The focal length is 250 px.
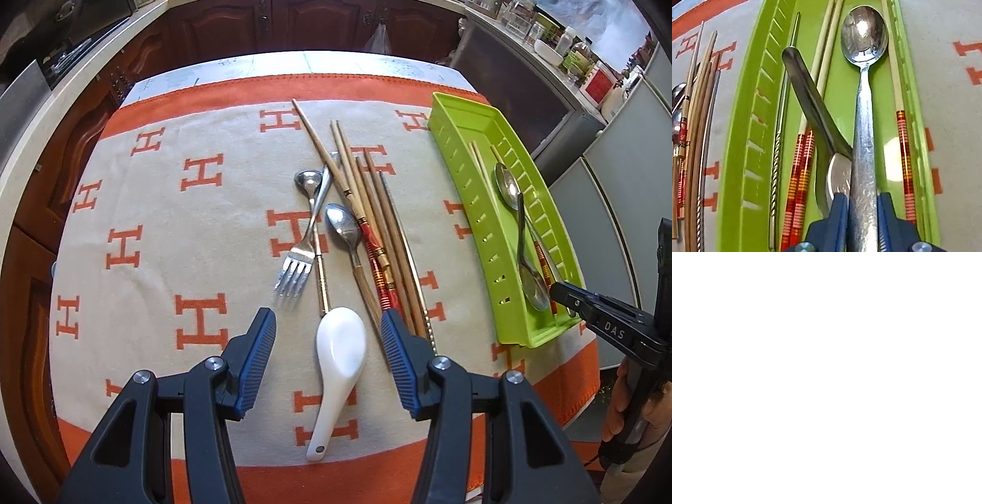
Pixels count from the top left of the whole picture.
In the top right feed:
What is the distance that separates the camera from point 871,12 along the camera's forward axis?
191mm

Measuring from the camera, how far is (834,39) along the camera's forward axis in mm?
218

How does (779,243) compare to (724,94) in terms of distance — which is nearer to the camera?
(779,243)

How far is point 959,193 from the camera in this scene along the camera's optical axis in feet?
0.438

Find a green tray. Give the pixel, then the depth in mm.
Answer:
(745,114), 168 mm

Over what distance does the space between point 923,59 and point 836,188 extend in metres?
0.118

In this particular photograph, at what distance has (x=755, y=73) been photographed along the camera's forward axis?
0.185m

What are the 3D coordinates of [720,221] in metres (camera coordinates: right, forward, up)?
(-0.063, 0.130, -0.054)

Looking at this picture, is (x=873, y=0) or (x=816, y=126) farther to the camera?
(x=873, y=0)

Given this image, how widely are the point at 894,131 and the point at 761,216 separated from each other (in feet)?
0.351

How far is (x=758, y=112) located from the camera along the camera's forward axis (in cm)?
18.0

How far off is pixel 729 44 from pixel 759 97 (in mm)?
143

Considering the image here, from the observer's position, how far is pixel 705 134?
0.228 metres

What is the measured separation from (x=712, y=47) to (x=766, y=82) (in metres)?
0.155

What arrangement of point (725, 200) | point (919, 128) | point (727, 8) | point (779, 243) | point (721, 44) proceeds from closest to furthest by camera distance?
point (919, 128), point (725, 200), point (779, 243), point (721, 44), point (727, 8)

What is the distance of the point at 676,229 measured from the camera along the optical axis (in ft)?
0.625

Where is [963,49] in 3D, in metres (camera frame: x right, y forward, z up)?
(0.107, 0.172, 0.062)

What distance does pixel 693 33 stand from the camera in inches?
13.55
